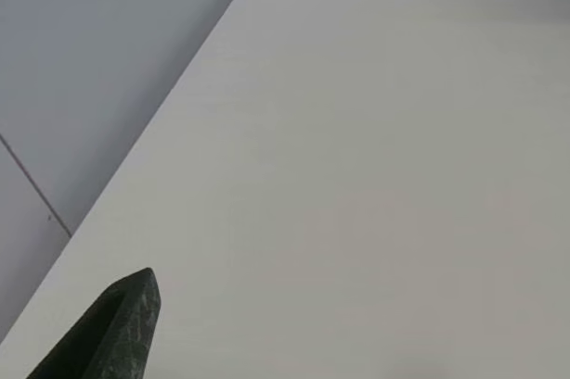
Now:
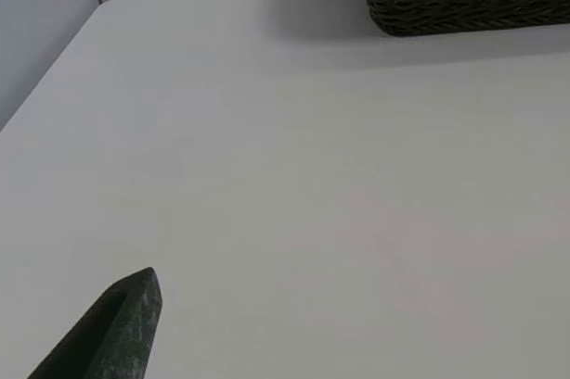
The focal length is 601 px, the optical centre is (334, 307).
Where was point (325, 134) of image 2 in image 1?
[530, 105]
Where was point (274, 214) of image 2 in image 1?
[463, 199]
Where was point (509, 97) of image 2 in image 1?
out of view
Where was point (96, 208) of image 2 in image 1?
[280, 160]
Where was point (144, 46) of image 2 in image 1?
out of view
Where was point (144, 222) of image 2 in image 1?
[327, 186]
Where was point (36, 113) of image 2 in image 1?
[228, 38]
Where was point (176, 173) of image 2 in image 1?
[364, 131]
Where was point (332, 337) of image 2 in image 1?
[511, 361]
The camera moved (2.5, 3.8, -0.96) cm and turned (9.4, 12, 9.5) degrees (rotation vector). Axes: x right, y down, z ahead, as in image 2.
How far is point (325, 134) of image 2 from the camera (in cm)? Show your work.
Match in image 1: (530, 105)
Lens distortion: small
Without the rotation = (530, 105) rotated by (-9.4, -12, -9.5) degrees = (368, 198)
Shift in y = 198 - 134 = 64 px
Pixels from centre = 198 - 307 = -109 px
Depth = (focal length × move down - pixels from centre × move ahead) / shift = (601 × 3.8 - (-109) × (-0.96)) / 64 = (2283.8 - 104.64) / 64 = 2179.16 / 64 = 34.0 cm
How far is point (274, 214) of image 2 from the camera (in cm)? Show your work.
Match in image 1: (463, 199)
Lens distortion: small
Without the rotation = (463, 199) rotated by (-9.4, -12, -9.5) degrees = (324, 291)
Shift in y = 291 - 214 = 77 px
Pixels from centre = 291 - 307 = -16 px
Depth = (focal length × move down - pixels from centre × move ahead) / shift = (601 × 3.8 - (-16) × (-0.96)) / 77 = (2283.8 - 15.36) / 77 = 2268.44 / 77 = 29.5 cm
